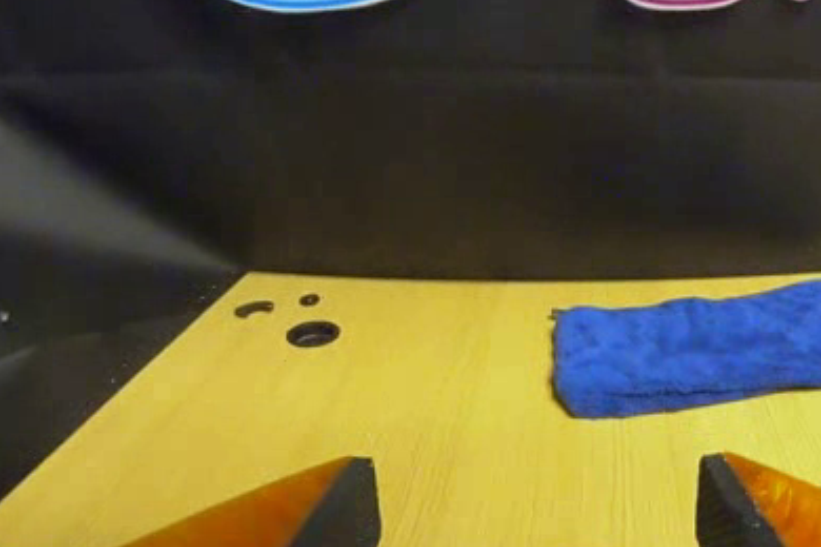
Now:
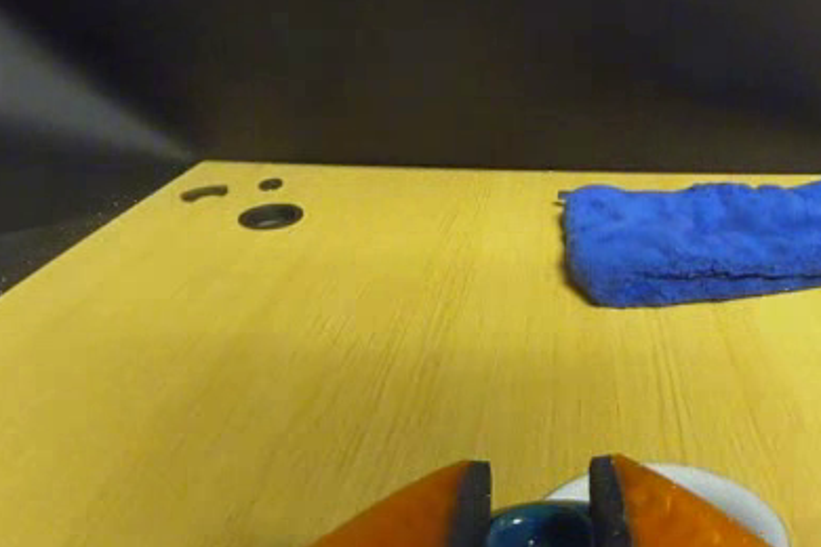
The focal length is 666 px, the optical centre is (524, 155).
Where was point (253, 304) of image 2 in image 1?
[306, 417]
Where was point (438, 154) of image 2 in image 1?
[451, 272]
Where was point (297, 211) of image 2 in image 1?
[335, 328]
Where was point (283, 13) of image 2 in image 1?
[310, 161]
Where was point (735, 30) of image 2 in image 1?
[699, 166]
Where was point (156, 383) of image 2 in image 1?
[243, 487]
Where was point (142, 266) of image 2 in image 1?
[212, 381]
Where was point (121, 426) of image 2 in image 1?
hidden
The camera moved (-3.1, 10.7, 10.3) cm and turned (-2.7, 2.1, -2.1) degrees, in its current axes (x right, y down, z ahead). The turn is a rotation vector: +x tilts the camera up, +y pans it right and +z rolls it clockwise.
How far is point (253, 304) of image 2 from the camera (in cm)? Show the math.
Match in image 1: (306, 417)
Lens distortion: too large to triangulate
Depth ≈ 39.3 cm
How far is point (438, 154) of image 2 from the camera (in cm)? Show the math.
Match in image 1: (451, 272)
Lens distortion: too large to triangulate
Depth ≈ 60.8 cm
